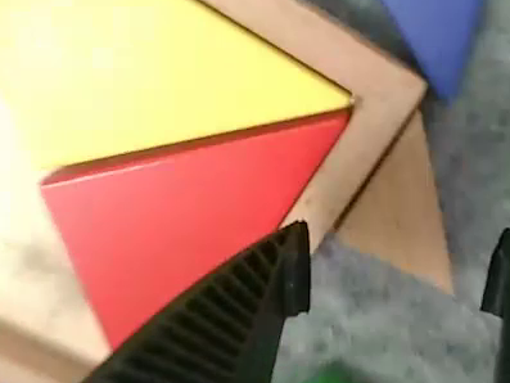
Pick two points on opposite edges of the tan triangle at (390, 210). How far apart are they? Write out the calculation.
Physical size ≈ 2.3 cm
Opposite edges: (340, 221), (437, 201)
Size in pixels = √((437 - 340)² + (221 - 201)²) = 99 px
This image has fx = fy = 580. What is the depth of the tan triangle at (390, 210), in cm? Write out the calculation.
Distance = focal length × physical size / size in pixels = 580 × 2.3 / 99 = 13.5 cm
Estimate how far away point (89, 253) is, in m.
0.133
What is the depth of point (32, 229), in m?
0.139
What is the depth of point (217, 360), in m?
0.088
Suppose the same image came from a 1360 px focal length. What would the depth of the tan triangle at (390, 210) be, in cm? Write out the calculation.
Distance = focal length × physical size / size in pixels = 1360 × 2.3 / 99 = 31.6 cm
